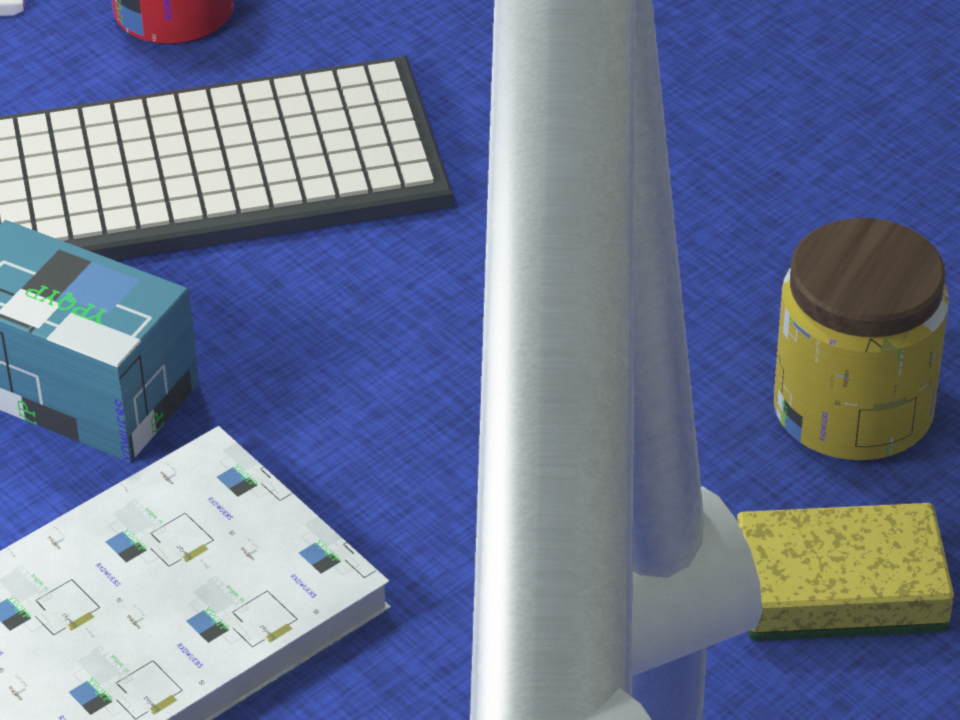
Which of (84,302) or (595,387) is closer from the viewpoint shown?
(595,387)

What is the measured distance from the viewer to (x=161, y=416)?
1580 millimetres

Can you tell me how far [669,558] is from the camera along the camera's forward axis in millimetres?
1229

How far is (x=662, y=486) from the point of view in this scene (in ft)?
3.973

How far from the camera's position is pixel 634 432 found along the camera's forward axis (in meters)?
1.196

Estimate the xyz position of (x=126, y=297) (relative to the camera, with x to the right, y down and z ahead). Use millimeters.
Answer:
(-184, -33, 1554)

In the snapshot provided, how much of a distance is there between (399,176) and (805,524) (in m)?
0.355

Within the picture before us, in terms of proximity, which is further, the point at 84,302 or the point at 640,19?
the point at 84,302

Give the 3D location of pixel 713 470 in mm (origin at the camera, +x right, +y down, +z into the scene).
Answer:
(122, 58, 1558)

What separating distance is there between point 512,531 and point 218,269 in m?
0.757

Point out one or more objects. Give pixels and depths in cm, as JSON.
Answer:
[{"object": "jar", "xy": [860, 339], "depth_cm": 150.0}]

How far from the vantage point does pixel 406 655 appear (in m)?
1.469

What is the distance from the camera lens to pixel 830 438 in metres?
1.547

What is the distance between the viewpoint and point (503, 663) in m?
0.922

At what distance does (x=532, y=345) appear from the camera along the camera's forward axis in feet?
3.186

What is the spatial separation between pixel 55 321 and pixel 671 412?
45.6 centimetres

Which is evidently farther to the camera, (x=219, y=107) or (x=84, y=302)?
(x=219, y=107)

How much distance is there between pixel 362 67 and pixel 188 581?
0.418 meters
